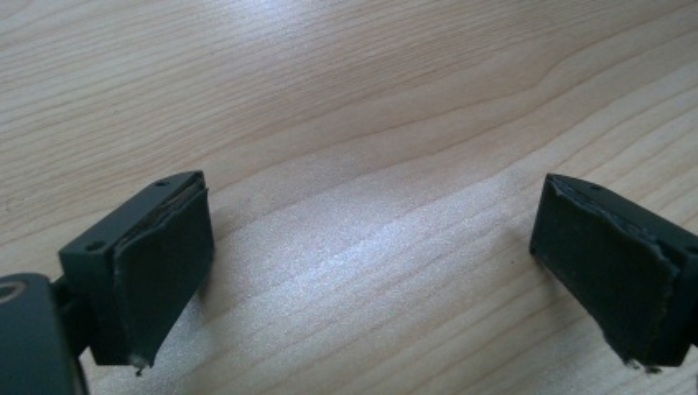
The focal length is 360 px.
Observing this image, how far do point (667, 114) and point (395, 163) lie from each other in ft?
0.313

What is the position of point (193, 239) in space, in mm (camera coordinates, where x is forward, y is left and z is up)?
(80, 35, -9)

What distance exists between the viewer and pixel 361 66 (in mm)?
125

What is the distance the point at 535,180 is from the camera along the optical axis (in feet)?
0.357

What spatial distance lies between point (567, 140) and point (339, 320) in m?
0.091

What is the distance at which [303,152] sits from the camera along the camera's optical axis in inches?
4.37

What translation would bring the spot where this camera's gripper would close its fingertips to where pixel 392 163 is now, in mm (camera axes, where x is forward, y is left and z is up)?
(-2, -4, 12)

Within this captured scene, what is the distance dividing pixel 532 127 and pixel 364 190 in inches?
2.36

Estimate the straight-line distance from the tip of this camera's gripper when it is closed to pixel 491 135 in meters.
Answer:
0.042

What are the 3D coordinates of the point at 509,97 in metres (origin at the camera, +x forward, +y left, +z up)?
(0.121, -0.055, 0.034)

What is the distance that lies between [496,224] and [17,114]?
15.3 centimetres

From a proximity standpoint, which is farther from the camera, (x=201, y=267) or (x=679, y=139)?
(x=679, y=139)

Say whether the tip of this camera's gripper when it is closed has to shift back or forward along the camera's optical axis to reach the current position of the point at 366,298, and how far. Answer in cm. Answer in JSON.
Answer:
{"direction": "back", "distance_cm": 1.8}

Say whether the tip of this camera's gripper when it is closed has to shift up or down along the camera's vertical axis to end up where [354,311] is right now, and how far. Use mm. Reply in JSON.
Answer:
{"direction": "down", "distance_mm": 28}

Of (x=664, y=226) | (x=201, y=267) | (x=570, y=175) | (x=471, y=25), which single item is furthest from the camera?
(x=471, y=25)

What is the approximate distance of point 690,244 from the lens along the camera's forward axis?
0.059m

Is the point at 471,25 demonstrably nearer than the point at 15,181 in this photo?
No

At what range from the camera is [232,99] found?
11.8 centimetres

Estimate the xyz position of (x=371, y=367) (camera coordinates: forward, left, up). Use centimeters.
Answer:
(8.7, -0.5, -4.2)

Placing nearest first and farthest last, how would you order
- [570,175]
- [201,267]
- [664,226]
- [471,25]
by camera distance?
[664,226]
[201,267]
[570,175]
[471,25]

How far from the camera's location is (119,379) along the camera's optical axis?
3.20 inches

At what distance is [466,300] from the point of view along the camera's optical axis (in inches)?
3.70

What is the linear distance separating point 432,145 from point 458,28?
2.10 inches

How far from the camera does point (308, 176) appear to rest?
0.108 metres

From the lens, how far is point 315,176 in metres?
0.108

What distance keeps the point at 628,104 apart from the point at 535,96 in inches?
1.24

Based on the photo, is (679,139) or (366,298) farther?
(679,139)
